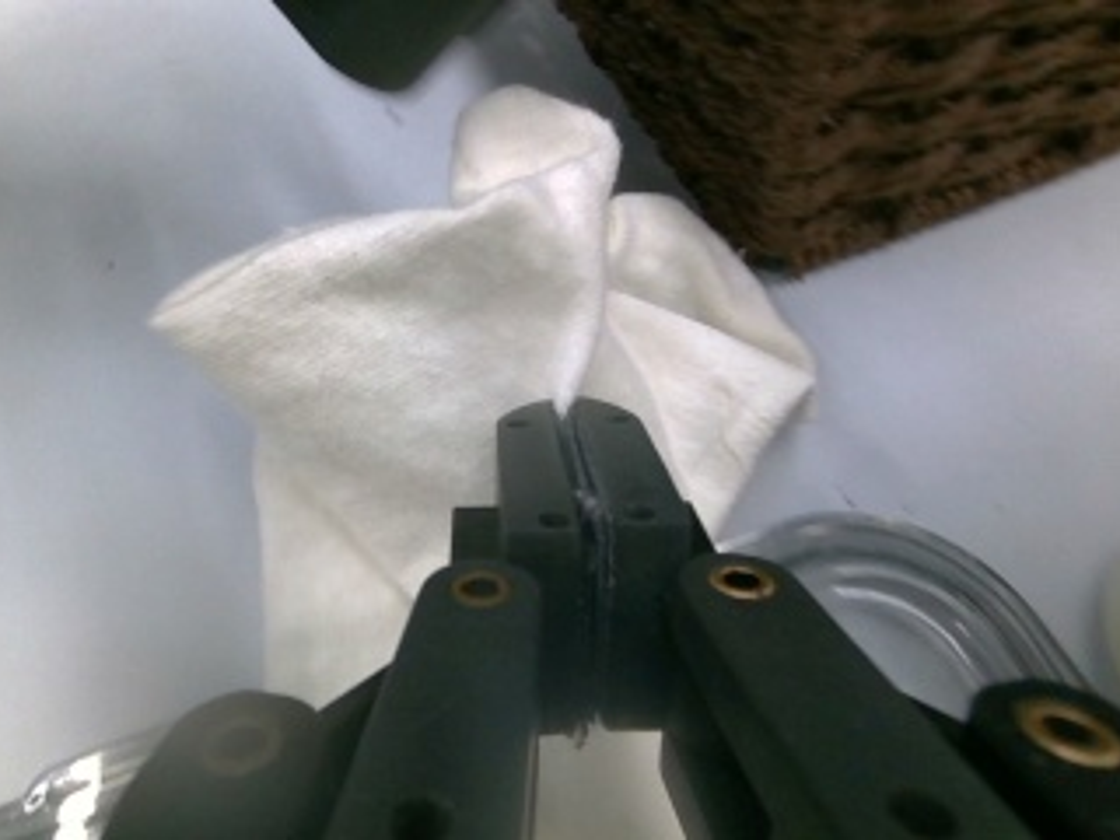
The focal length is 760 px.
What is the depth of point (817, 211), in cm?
14.8
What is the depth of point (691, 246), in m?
0.141
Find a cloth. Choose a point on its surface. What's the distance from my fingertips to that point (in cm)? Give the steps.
Where the fingertips would meet: pixel (556, 463), depth ≈ 11.2 cm
Cloth: pixel (397, 323), depth ≈ 10.6 cm
Forward = object depth - fingertip depth = 10.6 - 11.2 = -0.6 cm
Right of the fingertips ≈ -2.3 cm
Down from the fingertips ≈ -2.0 cm
Total distance = √(forward² + right² + down²) = √((-0.6)² + (-2.3)² + (-2.0)²) = 3.1 cm
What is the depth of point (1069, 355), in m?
0.147
